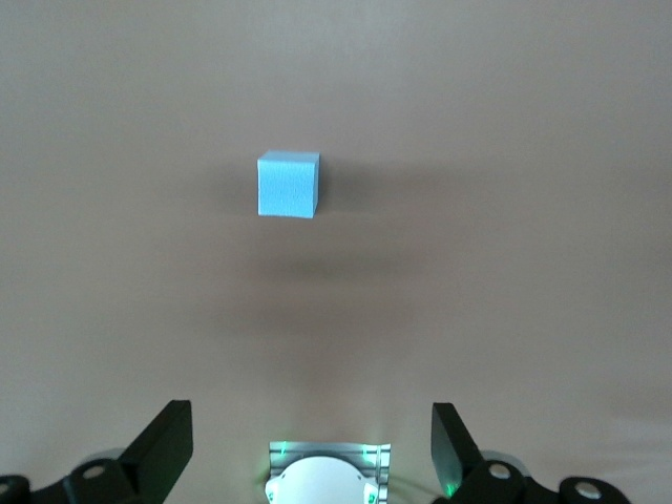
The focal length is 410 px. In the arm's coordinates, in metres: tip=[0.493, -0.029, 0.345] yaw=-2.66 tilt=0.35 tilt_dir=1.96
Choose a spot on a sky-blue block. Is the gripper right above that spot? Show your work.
Sky-blue block: pixel (288, 173)
Spot straight below the gripper: (338, 185)
Gap right in the image ≈ -0.047 m
Gap up in the image ≈ 0.033 m
Image right, in the arm's axes = (cos(yaw), sin(yaw)) = (cos(-2.66), sin(-2.66)) = (-0.886, -0.463)
Image up, in the arm's axes = (-sin(yaw), cos(yaw)) = (0.463, -0.886)
Move = gap right × image right + gap up × image up = -0.047 × (-0.886, -0.463) + 0.033 × (0.463, -0.886) = (0.057, -0.007) m
Target = tip + move = (0.493, -0.029) + (0.057, -0.007) = (0.550, -0.036) m
Length of the move = √(0.057² + (-0.007)²) = 0.057 m
Lined up (within 0.02 m)? 0.057 ≥ 0.02, so no
